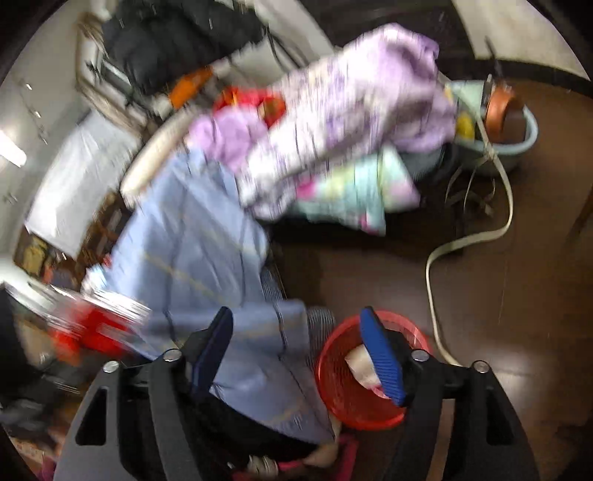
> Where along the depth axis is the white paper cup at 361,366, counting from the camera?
Roughly 39.6 centimetres.
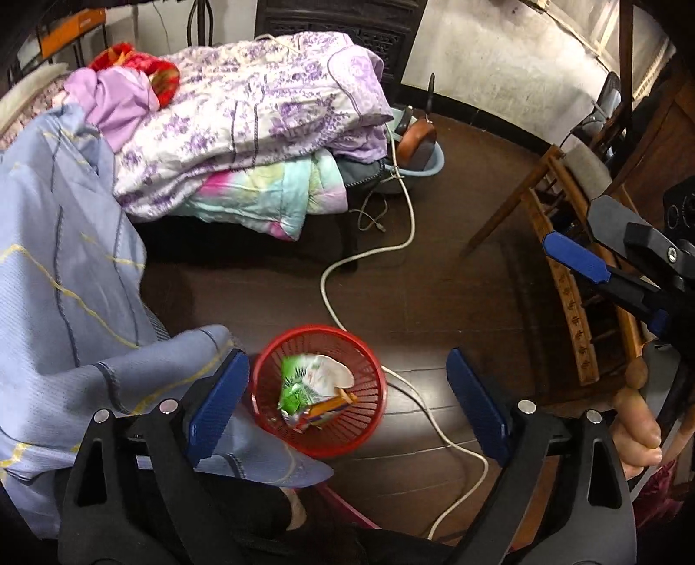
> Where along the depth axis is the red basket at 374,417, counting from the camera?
Roughly 37.7 centimetres.
